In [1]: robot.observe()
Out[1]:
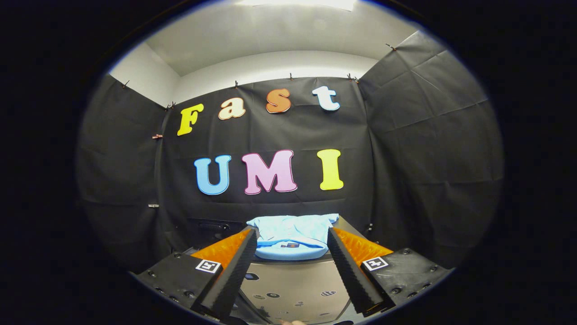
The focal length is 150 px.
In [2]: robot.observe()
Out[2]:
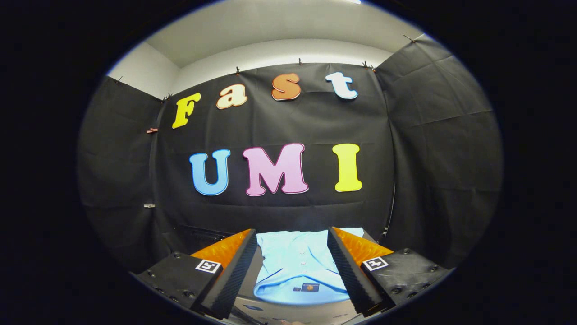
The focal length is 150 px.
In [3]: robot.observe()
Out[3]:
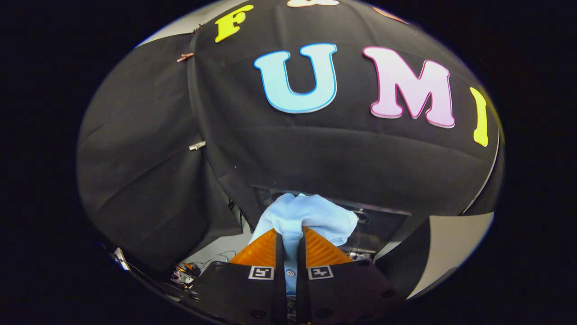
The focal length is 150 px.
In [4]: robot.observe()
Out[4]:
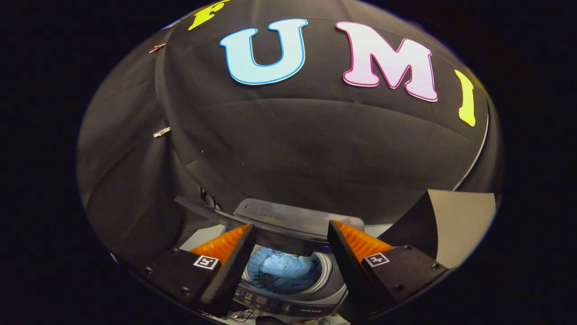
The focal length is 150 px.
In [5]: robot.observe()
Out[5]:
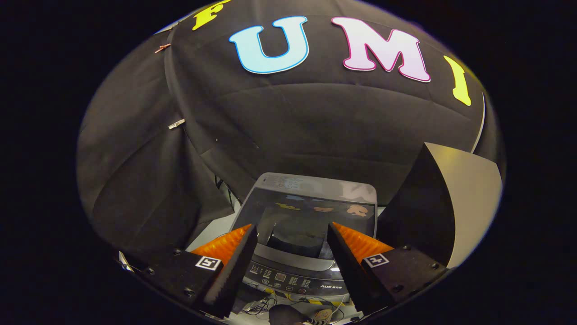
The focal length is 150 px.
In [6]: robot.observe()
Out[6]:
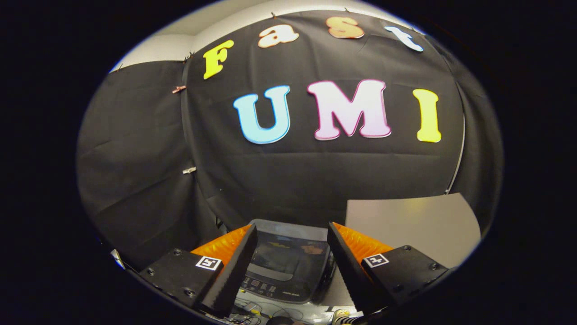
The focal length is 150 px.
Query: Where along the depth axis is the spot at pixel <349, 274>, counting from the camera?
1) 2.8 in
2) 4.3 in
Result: 1
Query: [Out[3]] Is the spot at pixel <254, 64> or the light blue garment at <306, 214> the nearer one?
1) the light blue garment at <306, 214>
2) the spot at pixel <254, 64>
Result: 1
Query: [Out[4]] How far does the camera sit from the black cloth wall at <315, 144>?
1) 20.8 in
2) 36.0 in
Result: 1
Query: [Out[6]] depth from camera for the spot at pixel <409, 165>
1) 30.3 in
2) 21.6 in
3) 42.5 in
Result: 2
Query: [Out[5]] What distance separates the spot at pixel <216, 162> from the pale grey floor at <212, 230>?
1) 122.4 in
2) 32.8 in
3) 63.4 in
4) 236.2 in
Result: 2
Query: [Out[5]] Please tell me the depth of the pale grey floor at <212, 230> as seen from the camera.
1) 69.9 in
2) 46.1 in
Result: 2
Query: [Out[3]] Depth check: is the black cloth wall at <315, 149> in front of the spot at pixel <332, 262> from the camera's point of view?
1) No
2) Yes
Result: 1
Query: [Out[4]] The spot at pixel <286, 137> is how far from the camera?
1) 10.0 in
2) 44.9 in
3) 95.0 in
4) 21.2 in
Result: 4
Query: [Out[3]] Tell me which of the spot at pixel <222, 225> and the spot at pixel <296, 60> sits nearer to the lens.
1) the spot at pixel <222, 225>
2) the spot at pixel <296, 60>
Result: 2
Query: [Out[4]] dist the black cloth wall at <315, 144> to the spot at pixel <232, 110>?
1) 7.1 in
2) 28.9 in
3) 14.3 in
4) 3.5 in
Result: 3
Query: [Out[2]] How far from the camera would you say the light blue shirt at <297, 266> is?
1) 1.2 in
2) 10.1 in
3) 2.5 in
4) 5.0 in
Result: 2
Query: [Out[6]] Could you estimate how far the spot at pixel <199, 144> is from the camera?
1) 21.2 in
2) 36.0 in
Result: 2
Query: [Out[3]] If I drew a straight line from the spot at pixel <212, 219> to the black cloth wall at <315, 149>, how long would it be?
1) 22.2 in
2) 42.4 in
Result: 2
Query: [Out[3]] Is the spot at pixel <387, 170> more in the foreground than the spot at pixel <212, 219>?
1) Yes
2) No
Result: 1
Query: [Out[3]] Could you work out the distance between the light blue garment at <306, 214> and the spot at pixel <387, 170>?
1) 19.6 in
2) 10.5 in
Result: 1
